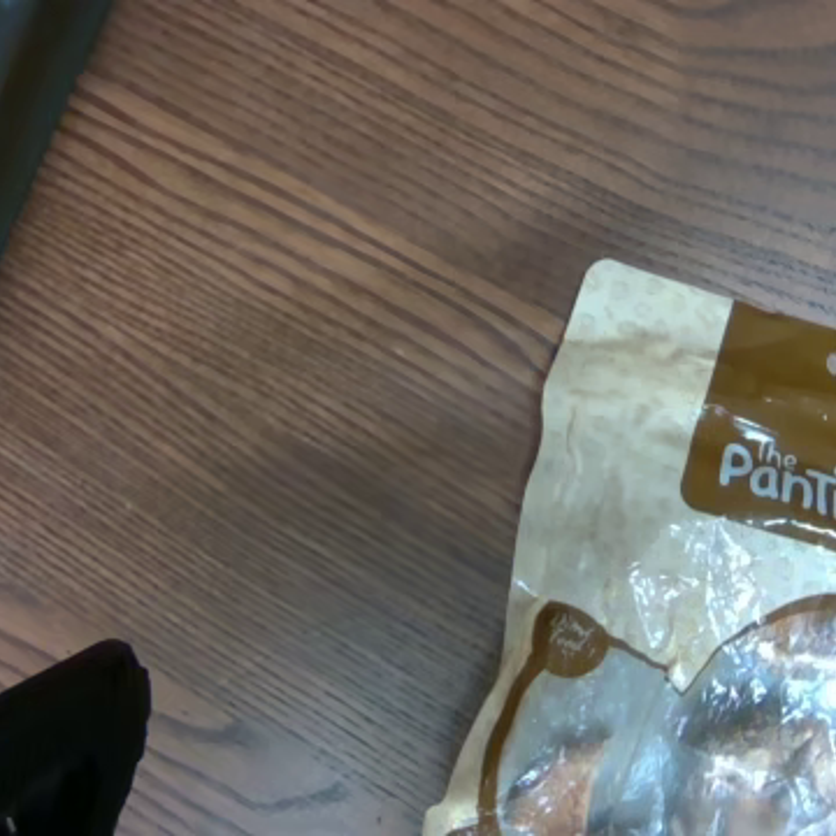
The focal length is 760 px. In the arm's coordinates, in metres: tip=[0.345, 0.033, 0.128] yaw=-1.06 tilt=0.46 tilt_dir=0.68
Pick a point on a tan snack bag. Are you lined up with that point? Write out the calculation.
Tan snack bag: pixel (816, 500)
Spot straight below the gripper: (563, 538)
Gap right in the picture ≈ 0.066 m
Gap up in the picture ≈ 0.012 m
Picture right, in the arm's axes = (cos(yaw), sin(yaw)) = (cos(-1.06), sin(-1.06)) = (0.489, -0.872)
Picture up, in the arm's axes = (-sin(yaw), cos(yaw)) = (0.872, 0.489)
Move = gap right · picture right + gap up · picture up = 0.066 · (0.489, -0.872) + 0.012 · (0.872, 0.489) = (0.043, -0.052) m
New position = tip + move = (0.345, 0.033) + (0.043, -0.052) = (0.388, -0.019) m
Length of the move = √(0.043² + (-0.052)²) = 0.067 m
Lined up (within 0.02 m)? 0.067 ≥ 0.02, so no
